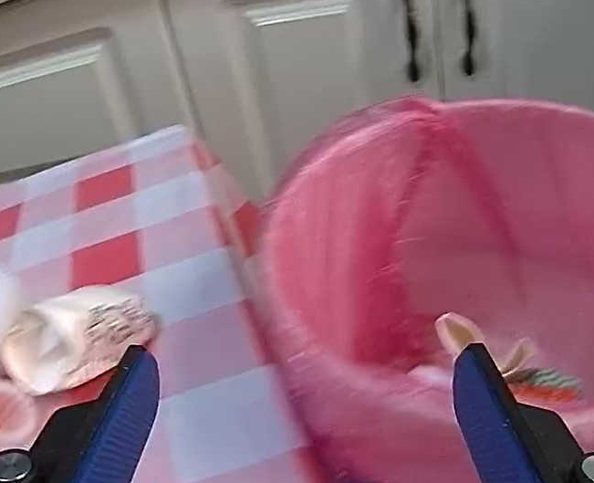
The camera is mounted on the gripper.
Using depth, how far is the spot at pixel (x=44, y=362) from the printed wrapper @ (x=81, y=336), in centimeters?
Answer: ~3.1 centimeters
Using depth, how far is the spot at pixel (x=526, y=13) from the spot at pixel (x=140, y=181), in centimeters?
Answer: ~45.2 centimeters
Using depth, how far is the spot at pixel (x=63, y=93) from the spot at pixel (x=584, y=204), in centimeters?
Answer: ~59.2 centimeters
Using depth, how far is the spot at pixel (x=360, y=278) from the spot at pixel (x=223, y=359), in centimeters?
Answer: ~10.9 centimeters
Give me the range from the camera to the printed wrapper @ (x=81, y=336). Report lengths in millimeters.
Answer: ~281 millimeters
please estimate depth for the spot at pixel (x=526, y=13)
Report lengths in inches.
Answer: ~22.0 inches
